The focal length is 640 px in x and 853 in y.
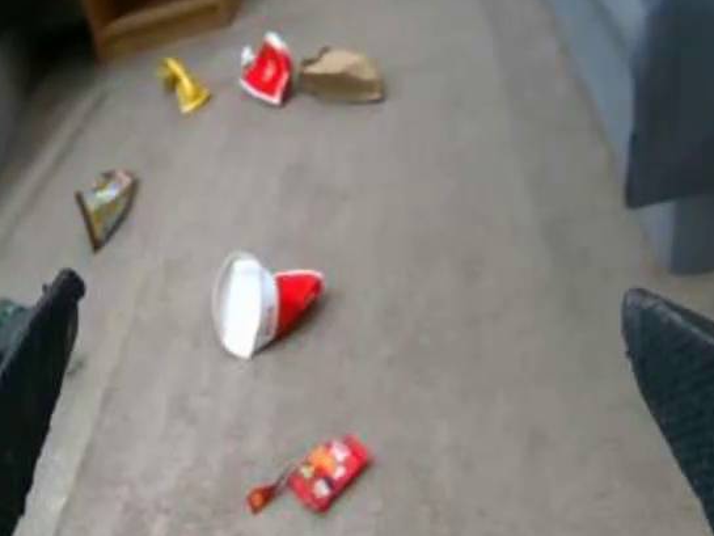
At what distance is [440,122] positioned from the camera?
43.83 inches

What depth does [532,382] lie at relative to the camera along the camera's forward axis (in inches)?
26.17

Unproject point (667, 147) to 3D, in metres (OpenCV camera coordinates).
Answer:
(0.280, -0.081, 0.608)

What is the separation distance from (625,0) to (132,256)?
0.746 metres

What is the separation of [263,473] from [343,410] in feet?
0.333

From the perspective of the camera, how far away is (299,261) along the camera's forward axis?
913 mm

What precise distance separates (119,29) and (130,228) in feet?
2.913

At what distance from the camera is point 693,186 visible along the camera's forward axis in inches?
24.54

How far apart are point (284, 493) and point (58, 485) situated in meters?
0.281

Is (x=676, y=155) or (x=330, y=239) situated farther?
(x=330, y=239)

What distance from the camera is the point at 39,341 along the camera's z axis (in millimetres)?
97

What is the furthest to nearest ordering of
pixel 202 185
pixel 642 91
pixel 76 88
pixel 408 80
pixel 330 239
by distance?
1. pixel 76 88
2. pixel 408 80
3. pixel 202 185
4. pixel 330 239
5. pixel 642 91

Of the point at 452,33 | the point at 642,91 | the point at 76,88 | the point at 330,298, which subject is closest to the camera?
the point at 642,91

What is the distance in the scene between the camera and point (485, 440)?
621 millimetres

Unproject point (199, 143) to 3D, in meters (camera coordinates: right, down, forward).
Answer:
(-0.317, -0.187, 1.269)

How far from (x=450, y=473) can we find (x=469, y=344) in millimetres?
149

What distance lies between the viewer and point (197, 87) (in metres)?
1.425

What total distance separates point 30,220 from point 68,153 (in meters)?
0.227

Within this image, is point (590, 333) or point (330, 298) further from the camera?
point (330, 298)

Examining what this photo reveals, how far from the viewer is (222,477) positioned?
65.4 centimetres

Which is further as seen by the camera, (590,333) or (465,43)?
(465,43)

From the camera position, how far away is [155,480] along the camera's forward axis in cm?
67.3

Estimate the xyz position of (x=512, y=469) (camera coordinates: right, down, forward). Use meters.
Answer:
(0.142, 0.139, 0.592)
